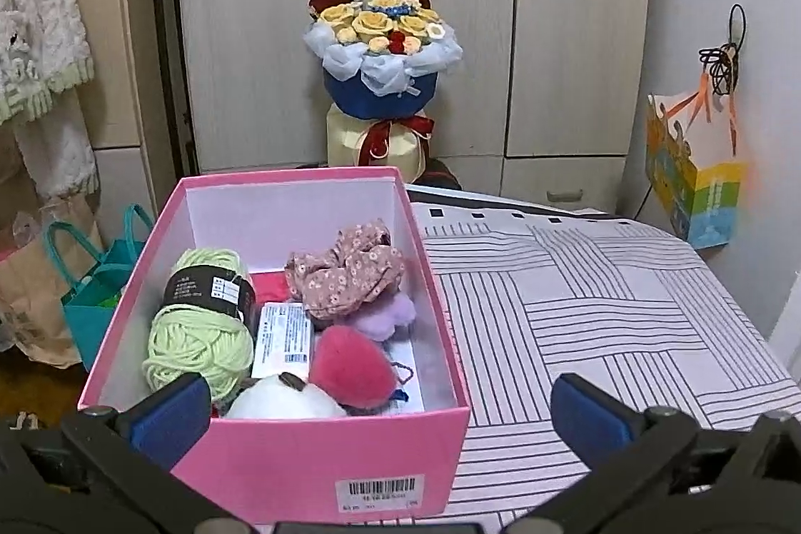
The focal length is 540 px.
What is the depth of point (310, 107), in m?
1.134
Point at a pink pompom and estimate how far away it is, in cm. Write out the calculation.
Pixel: (351, 368)
Edge pixels: (316, 344), (389, 396)
Apparent span = √((389 − 316)² + (396 − 344)²) = 90 px
Real span ≈ 6.2 cm
Distance from the camera = focal length × real span / apparent span = 540 × 6.2 / 90 = 37.2 cm
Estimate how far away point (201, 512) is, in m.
0.064
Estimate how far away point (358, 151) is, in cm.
95.9
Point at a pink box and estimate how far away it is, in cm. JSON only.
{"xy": [268, 472], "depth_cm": 26.5}
